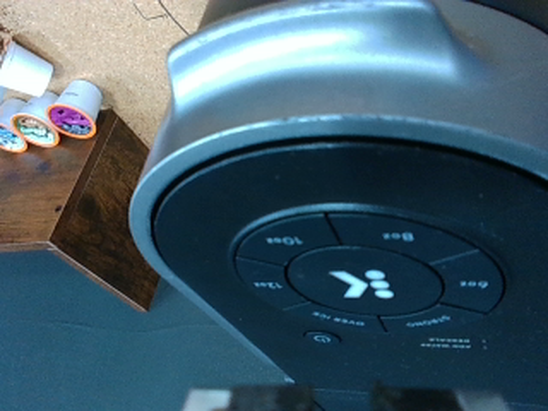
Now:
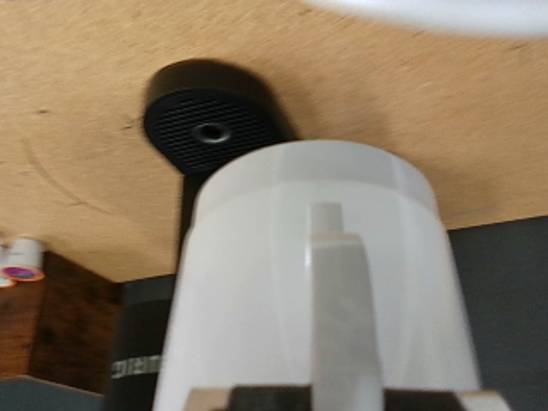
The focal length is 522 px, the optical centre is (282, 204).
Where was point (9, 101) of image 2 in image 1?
out of view
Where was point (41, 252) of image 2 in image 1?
[101, 105]
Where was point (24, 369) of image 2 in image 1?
[49, 233]
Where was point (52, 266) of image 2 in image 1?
[110, 126]
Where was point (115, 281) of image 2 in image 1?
hidden
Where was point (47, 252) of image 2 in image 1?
[107, 110]
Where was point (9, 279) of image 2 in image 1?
[54, 133]
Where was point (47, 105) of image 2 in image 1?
out of view
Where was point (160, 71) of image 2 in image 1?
out of view
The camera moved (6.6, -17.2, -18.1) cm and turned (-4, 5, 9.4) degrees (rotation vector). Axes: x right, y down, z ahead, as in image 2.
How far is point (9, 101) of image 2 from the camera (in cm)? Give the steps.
In image 1: out of view, so can't triangulate
Estimated depth ≈ 45.8 cm
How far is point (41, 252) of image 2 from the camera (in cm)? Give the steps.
In image 1: (101, 105)
Lens distortion: small
Without the rotation = (101, 105) rotated by (4, -5, -9.4) degrees = (28, 99)
Disparity in y = 99 - 252 = -153 px
Pixels from centre = 99 - 204 = -105 px
Depth = (focal length × move down - pixels from centre × move ahead) / disparity = (522 × (-17.2) - (-105) × (-18.1)) / (-153) = (-8978.4 - 1900.5) / (-153) = -10878.9 / (-153) = 71.1 cm
